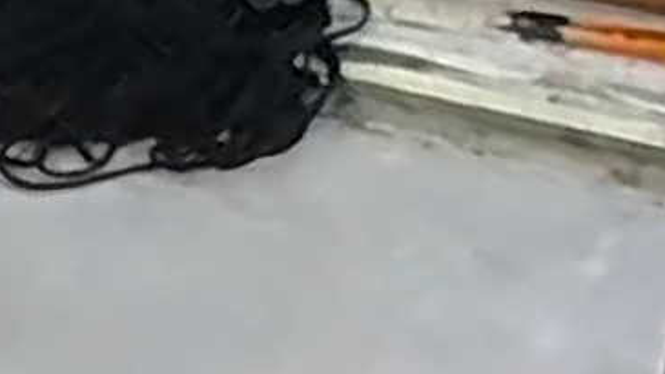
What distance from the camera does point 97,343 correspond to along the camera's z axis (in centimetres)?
60.4

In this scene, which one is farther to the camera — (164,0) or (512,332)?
(164,0)

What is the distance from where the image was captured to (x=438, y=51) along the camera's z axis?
73.4 centimetres

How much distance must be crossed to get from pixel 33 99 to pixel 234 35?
11.3 cm

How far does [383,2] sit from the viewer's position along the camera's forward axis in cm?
76.7

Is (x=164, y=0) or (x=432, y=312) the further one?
(x=164, y=0)

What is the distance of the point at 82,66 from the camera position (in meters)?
0.703

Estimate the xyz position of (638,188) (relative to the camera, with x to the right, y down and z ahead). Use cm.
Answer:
(15.0, 0.1, 67.4)

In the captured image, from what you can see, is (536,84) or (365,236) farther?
(536,84)

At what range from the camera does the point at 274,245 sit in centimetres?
63.5

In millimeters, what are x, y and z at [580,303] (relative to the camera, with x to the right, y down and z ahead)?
(112, 53, 624)

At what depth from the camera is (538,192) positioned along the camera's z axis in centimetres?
67.8

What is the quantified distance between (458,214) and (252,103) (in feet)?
0.414

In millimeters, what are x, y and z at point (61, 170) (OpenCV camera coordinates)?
(-142, -8, 687)

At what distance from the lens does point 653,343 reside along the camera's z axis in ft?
2.022

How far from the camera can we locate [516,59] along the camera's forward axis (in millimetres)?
732

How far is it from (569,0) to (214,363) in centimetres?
30.8

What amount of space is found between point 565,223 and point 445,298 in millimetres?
83

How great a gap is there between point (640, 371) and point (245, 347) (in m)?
0.174

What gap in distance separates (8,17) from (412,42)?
22.2cm

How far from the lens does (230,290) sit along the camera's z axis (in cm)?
61.4
